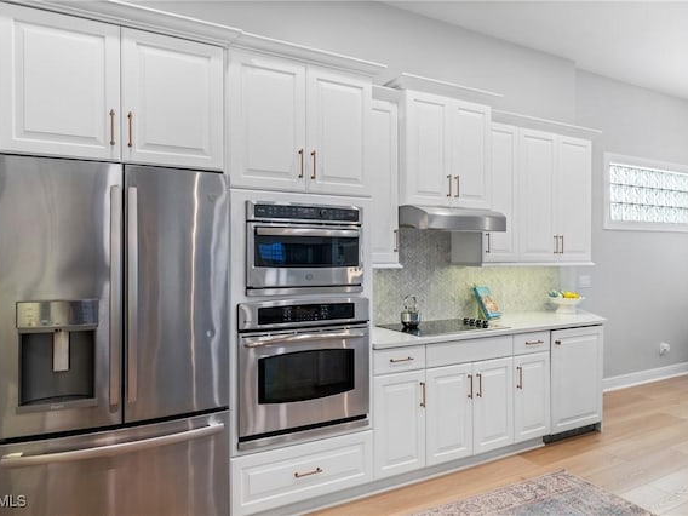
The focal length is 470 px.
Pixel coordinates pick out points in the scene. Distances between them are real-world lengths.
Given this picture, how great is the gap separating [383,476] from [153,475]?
1310 millimetres

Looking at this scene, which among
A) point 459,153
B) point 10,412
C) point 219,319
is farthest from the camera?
point 459,153

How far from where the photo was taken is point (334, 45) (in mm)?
3318

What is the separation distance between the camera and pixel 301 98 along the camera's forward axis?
2.58 meters

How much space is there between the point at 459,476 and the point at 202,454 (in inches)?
67.3

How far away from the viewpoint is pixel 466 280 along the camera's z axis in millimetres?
3913

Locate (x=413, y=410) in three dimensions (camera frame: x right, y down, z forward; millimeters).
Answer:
(420, 919, 2865)

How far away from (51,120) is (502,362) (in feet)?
9.68

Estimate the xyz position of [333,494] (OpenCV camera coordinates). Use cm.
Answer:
(-6, 133, 265)

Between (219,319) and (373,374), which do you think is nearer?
(219,319)

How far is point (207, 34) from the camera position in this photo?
2.27 meters

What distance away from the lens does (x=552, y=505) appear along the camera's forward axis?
8.82 feet

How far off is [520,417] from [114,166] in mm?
3009

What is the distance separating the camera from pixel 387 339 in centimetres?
286

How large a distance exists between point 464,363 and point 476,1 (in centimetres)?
262

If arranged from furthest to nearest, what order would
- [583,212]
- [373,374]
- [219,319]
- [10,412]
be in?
[583,212], [373,374], [219,319], [10,412]

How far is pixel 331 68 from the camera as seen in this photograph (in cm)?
268

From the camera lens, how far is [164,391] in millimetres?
2116

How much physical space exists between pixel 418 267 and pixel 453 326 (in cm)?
54

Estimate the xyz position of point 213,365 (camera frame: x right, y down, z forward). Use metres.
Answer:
(-0.62, 0.51, 2.23)

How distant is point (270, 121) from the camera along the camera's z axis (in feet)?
8.15

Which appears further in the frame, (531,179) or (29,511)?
(531,179)

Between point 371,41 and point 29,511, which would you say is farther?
point 371,41
